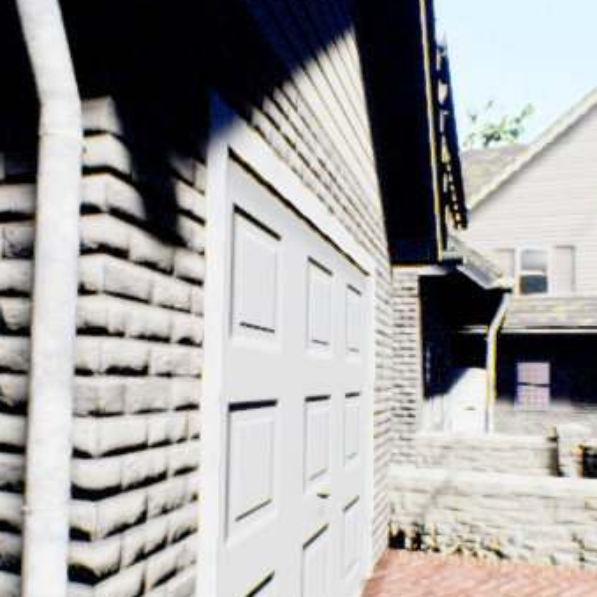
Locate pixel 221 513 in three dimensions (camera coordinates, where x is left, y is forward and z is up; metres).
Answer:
(0.34, 2.37, -0.94)

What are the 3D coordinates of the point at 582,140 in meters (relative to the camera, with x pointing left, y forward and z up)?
(-8.74, 17.88, 4.76)

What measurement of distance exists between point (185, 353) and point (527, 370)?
69.5ft

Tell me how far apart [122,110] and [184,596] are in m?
1.66

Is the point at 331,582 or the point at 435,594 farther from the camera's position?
the point at 435,594

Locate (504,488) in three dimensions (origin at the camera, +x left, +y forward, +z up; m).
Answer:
(-2.15, 5.69, -2.01)

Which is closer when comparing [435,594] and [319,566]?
[319,566]

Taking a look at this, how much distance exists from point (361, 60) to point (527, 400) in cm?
1865

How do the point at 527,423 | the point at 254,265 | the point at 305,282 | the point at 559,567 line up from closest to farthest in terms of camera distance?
the point at 254,265
the point at 305,282
the point at 559,567
the point at 527,423

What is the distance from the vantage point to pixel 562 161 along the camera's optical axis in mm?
17960

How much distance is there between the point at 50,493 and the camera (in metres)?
1.46

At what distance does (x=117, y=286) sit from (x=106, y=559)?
80 cm

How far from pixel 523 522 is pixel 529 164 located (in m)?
15.0

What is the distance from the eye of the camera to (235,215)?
263 centimetres

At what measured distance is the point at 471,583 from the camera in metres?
5.26

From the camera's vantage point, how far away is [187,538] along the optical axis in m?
1.99

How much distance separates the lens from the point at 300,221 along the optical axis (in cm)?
354

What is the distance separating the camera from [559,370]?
17.0 meters

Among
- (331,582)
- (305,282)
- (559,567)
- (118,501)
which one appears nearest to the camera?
(118,501)

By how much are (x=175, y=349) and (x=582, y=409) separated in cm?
1754

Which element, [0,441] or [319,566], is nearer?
[0,441]

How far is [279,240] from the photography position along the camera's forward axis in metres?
3.17

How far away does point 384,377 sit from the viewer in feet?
19.7
